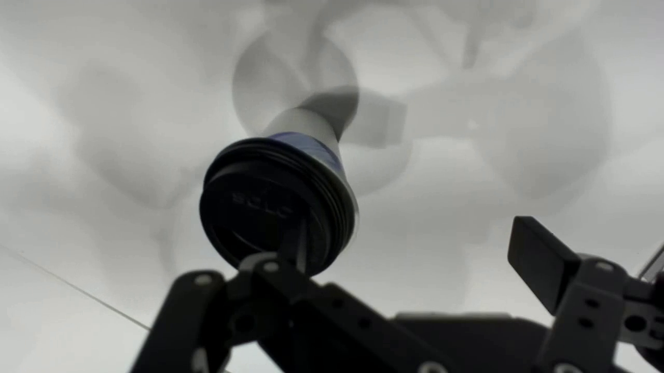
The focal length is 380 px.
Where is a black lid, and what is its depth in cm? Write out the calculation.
Position in the image: (271, 188)
Endpoints: (201, 197), (354, 213)
Size in pixels = sqrt((354 - 201)**2 + (213 - 197)**2) = 154 px
Real size ~ 7.1 cm
Depth = focal length * real size / size in pixels = 380 * 7.1 / 154 = 17.5 cm
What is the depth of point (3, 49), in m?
0.24
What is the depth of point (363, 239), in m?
0.32
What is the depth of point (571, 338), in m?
0.08
